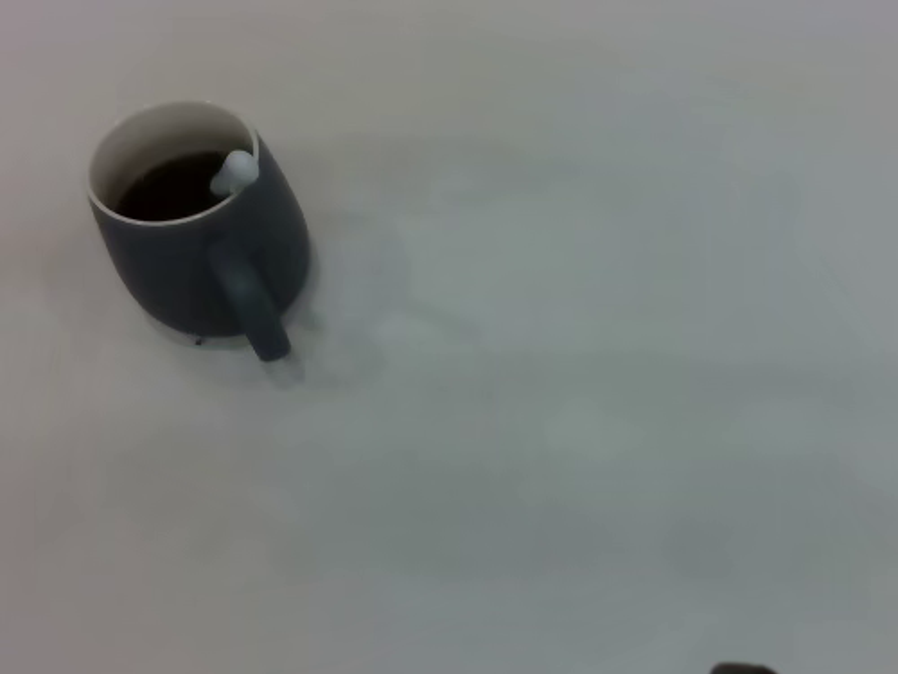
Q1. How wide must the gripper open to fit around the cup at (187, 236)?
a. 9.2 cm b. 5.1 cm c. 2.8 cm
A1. a.

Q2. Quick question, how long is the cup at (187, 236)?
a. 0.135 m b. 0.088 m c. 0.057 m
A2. a.

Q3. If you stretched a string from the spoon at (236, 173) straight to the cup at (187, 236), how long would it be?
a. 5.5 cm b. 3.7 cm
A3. b.

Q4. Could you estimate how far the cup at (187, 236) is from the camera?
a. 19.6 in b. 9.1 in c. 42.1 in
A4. a.

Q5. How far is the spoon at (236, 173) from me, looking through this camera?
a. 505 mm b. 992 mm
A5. a.

